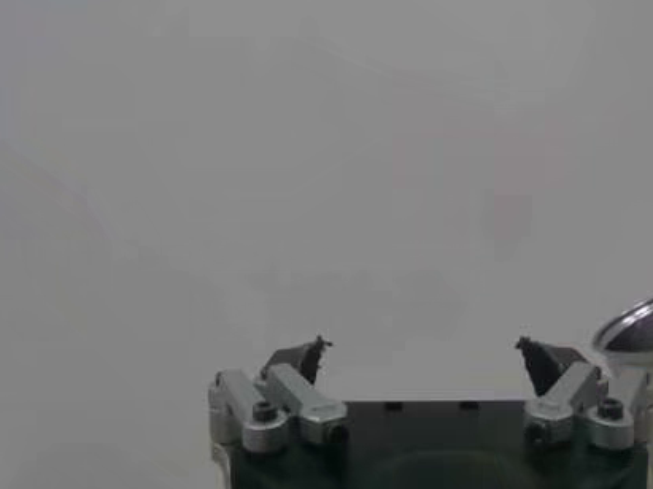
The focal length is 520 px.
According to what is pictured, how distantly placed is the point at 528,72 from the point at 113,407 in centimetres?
63.5

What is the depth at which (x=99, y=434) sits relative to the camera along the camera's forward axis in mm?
636

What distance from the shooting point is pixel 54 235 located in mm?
643

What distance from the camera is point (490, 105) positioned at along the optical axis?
62.2 cm

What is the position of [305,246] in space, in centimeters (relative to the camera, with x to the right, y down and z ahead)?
(-2.2, 0.2, 62.5)

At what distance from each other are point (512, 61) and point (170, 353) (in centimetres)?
54.1

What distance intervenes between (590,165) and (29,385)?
712mm

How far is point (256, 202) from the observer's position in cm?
62.9

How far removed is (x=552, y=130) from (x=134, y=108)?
1.656ft

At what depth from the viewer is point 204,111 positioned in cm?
63.5

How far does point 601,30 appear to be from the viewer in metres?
0.620

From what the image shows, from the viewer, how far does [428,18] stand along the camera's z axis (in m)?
0.630

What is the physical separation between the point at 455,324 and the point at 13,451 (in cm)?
52.3

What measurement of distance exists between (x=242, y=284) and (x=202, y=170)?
142 mm

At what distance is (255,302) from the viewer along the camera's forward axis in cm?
62.7

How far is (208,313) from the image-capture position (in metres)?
0.630

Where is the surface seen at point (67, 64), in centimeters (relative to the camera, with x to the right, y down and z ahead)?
(-29.9, -21.1, 64.4)

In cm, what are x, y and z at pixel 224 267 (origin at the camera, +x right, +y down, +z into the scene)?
(-11.6, 2.6, 63.0)
